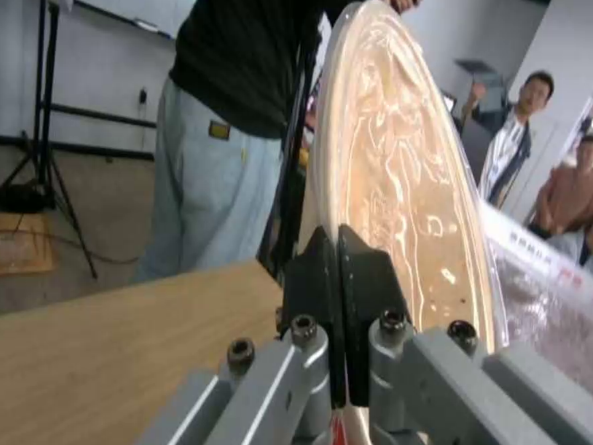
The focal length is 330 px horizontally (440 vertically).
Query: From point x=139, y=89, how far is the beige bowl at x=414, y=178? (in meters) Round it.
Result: 2.50m
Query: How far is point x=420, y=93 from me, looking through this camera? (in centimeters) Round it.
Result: 22cm
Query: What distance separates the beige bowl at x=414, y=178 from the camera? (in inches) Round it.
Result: 9in
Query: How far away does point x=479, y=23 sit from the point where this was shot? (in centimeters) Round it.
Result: 466cm
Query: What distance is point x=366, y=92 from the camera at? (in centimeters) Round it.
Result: 20cm
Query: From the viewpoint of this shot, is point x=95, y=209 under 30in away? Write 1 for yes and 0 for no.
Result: 0
